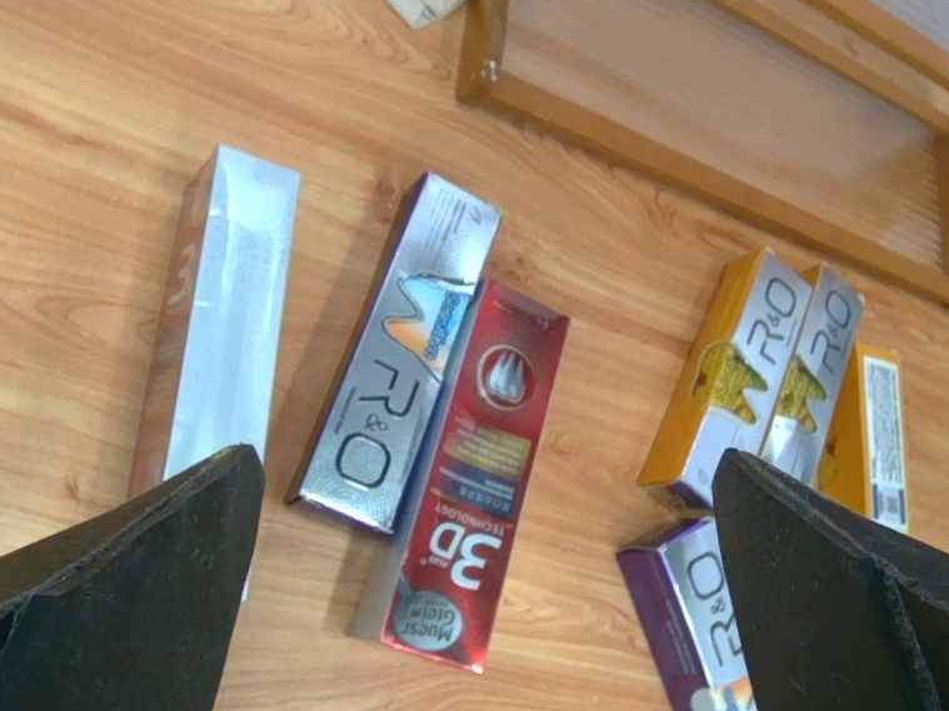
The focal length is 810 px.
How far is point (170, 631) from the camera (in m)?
0.107
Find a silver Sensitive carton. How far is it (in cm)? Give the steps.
Pixel: (360, 454)
Edge pixels: (357, 336), (444, 366)
Size in pixels = √((444 − 357)² + (366 − 336)²) = 92 px
Physical size ≈ 4.7 cm
Distance = focal length × physical size / size in pixels = 810 × 4.7 / 92 = 41.4 cm
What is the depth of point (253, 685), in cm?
37.1
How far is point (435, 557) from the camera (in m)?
0.387
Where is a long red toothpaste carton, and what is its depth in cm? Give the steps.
Pixel: (433, 591)
Edge pixels: (416, 653), (522, 294)
Size in pixels = √((522 − 416)² + (653 − 294)²) = 374 px
Physical size ≈ 19.1 cm
Distance = focal length × physical size / size in pixels = 810 × 19.1 / 374 = 41.4 cm
